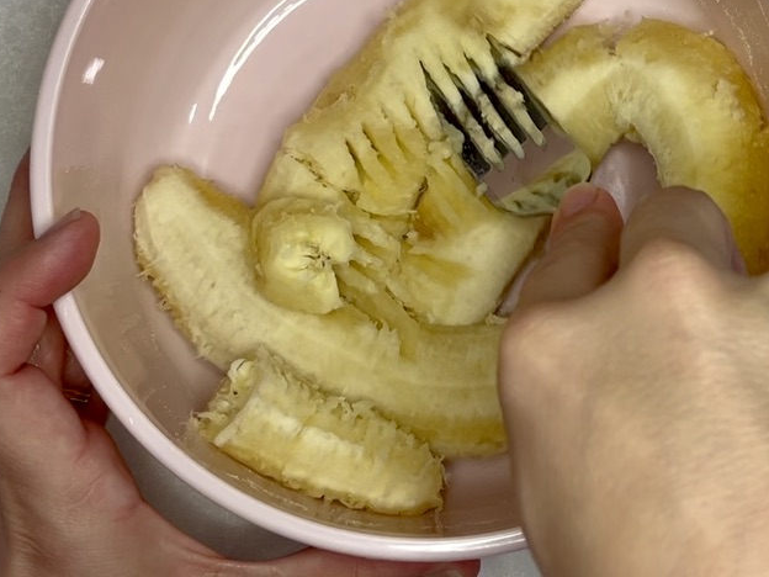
Does the width of the metal fork at (507, 138) exceed 6.4 cm? True or false?

false

What distance separates the pink bowl at (303, 6) from the metal fork at (507, 138)?

7.6 cm

